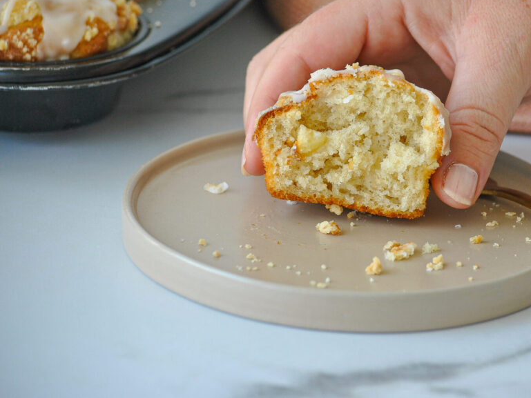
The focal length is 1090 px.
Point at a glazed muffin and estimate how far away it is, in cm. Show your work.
Position in the image: (355, 141)
Edge pixels: (256, 139), (448, 142)
Size in pixels = sqrt((448 - 256)**2 + (142 - 139)**2) = 192 px
Physical size ~ 7.0 cm
Depth = focal length * physical size / size in pixels = 1090 * 7.0 / 192 = 39.7 cm
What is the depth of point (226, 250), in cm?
37.4
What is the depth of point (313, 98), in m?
0.390
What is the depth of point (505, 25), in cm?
41.7
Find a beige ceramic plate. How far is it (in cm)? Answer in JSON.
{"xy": [346, 255], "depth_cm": 37.3}
